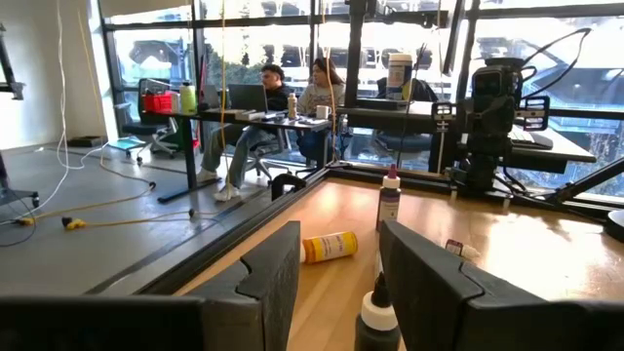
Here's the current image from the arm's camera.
1. Taking depth into account, what's the distance between the point at <183, 176> and the white-collared bottle at <375, 312>, in metres? Tell me briefly.
Close to 3.89 metres.
2. How far are the point at <34, 146> and the point at <24, 207> from each other, in metres? Tell me briefly.
About 2.06 metres.
3. Need the farther of the white-collared bottle at <375, 312> and the point at <24, 207> from the camera. Tell me briefly.
The more distant is the point at <24, 207>.
4. I'd like to know which is nearer the camera: the point at <601, 82> or the point at <535, 106>. Tell me briefly.
It looks like the point at <535, 106> is nearer.
5. The point at <364, 329> vs the point at <183, 176>: is the first one nearer the camera?
yes
6. What is the distance between the camera and the point at <139, 47>, in metres? Tell me briefly.
The camera is 4.31 metres from the point at <139, 47>.
